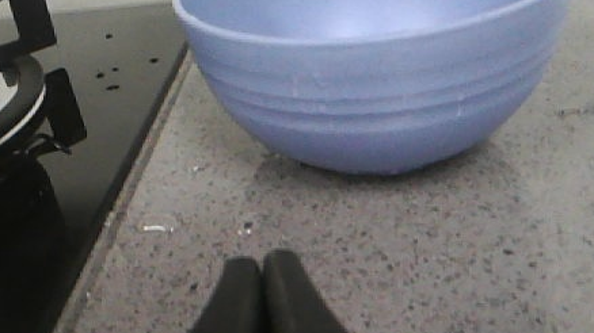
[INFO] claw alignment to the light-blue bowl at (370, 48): right 1.2 in; up 1.0 in
